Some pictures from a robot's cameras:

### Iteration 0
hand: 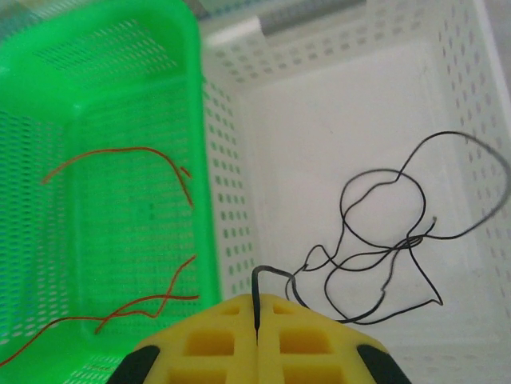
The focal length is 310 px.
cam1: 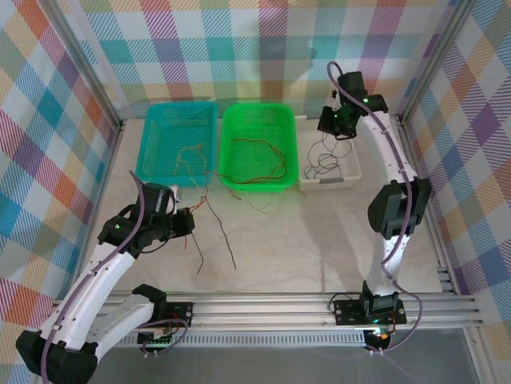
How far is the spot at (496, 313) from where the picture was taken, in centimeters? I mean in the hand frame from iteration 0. about 24.8 centimeters
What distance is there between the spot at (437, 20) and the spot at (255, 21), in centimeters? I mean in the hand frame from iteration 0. about 14.4 centimeters

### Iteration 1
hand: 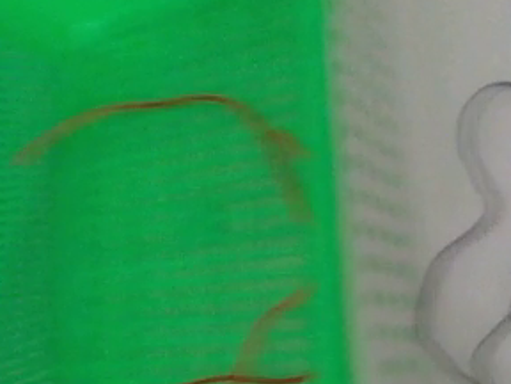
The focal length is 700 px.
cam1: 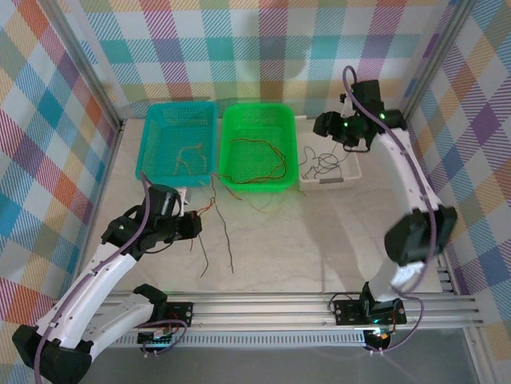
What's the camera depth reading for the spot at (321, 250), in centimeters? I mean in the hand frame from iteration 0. about 29.6 centimeters
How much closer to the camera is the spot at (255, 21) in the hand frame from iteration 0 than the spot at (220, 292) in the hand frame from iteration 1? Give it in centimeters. 15.8 centimeters
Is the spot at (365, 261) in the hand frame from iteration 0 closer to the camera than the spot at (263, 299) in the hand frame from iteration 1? yes
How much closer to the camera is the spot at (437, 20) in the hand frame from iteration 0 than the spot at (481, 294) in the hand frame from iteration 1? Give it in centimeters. 8.5 centimeters
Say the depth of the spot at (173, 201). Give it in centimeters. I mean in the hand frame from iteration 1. about 43.7 centimeters
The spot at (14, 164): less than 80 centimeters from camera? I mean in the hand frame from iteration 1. yes
